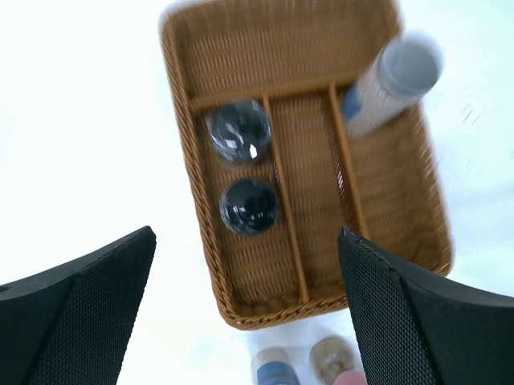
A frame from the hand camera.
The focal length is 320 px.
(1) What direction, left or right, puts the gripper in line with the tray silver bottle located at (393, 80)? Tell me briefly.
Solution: The tray silver bottle located at (393, 80)? right.
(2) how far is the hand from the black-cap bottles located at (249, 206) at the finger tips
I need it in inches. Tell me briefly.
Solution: My estimate: 6.1 in.
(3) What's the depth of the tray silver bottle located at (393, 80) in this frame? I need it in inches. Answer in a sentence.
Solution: The camera is 11.3 in from the tray silver bottle located at (393, 80).
